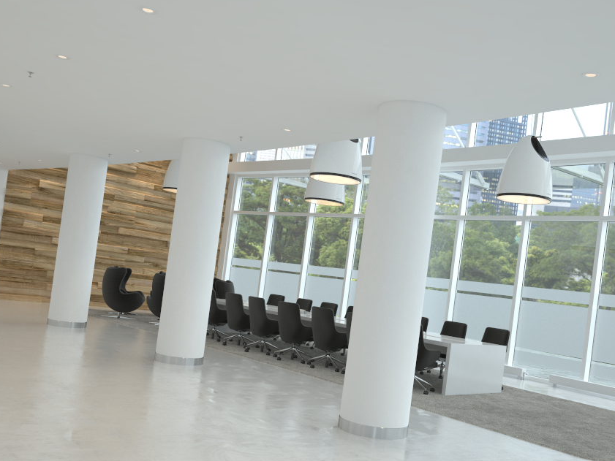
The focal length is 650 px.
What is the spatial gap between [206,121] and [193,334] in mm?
2880

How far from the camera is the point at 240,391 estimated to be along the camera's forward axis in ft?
23.9

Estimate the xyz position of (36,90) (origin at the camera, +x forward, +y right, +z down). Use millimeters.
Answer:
(7606, -3069, -1576)

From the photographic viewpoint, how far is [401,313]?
230 inches

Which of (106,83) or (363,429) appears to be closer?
(363,429)

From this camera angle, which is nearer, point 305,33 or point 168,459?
point 168,459

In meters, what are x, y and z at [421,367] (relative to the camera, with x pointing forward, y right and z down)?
(8.75, 1.57, 1.89)

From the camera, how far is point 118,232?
17.6 meters

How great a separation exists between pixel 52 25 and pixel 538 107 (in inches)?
161

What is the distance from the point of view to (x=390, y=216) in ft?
19.5

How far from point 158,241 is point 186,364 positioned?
10071 mm

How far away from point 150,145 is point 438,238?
7.11m

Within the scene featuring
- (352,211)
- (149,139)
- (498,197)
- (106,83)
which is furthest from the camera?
(352,211)

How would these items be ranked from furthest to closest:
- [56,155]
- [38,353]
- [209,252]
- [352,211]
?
[352,211], [56,155], [209,252], [38,353]

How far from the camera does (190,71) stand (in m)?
6.08

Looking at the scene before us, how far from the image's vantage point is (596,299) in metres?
11.5

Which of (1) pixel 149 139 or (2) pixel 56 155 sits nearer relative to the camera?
(1) pixel 149 139

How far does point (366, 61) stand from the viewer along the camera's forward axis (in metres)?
5.17

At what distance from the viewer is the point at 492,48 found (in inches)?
179

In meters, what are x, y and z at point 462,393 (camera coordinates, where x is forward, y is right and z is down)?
(9.08, 2.22, 2.33)

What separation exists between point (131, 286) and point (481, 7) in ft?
50.3

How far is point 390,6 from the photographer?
13.6 feet

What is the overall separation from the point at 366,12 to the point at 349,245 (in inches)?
479
